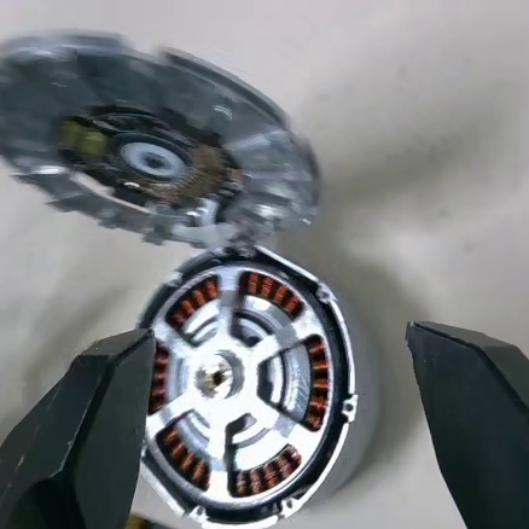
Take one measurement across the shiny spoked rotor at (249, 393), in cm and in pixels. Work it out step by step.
Physical size ≈ 8.8 cm
Edge pixels: (247, 258), (252, 528)
Size in pixels = √((252 - 247)² + (528 - 258)²) = 270 px
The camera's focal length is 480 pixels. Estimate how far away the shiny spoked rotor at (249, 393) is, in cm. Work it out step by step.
Distance = focal length · physical size / size in pixels = 480 · 8.8 / 270 = 15.6 cm
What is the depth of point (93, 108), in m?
0.114
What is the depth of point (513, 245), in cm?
14.6
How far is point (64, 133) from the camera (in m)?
0.126
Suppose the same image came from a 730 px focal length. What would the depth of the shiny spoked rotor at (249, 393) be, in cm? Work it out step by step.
Distance = focal length · physical size / size in pixels = 730 · 8.8 / 270 = 23.8 cm
